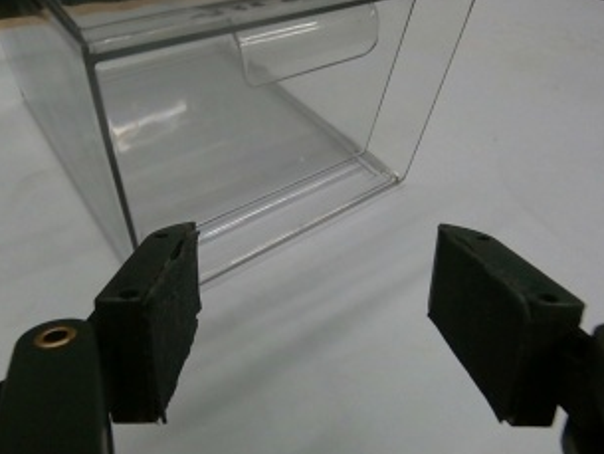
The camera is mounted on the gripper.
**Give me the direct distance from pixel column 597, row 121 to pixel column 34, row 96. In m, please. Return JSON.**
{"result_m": 0.374}

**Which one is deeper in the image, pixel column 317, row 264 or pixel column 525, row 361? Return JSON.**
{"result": "pixel column 317, row 264"}

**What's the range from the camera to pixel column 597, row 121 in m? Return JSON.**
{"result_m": 0.328}

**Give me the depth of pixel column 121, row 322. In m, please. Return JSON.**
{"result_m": 0.068}

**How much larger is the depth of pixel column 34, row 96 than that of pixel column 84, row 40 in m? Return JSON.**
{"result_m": 0.120}

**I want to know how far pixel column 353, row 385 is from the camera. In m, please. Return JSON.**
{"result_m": 0.169}

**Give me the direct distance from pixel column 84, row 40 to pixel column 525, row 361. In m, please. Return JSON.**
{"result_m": 0.114}

